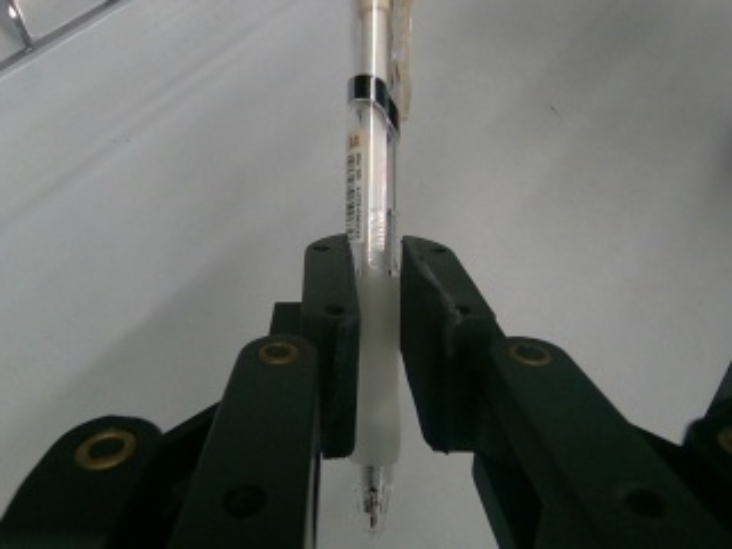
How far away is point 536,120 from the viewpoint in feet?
0.695

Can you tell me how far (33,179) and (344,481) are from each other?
13.3cm

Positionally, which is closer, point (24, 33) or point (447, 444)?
point (447, 444)

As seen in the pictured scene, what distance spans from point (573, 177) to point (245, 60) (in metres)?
0.138

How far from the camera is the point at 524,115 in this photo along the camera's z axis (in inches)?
8.30

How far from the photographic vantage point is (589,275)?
0.197 metres

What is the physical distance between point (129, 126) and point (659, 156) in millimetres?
220

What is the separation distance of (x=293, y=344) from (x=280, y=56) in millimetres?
145

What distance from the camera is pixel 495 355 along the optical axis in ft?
0.247

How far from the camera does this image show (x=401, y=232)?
0.178 metres

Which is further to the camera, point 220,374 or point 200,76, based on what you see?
point 200,76

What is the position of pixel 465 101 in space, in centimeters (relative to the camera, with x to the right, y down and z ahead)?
(4.0, -7.0, 20.4)

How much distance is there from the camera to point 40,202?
0.146 meters

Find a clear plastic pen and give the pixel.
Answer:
(376, 172)

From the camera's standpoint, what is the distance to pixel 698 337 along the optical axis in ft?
0.674

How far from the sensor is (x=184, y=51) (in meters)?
0.174

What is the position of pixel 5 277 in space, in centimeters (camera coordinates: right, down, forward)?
(-10.5, 0.1, 13.8)

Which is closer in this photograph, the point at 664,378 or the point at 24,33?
the point at 24,33
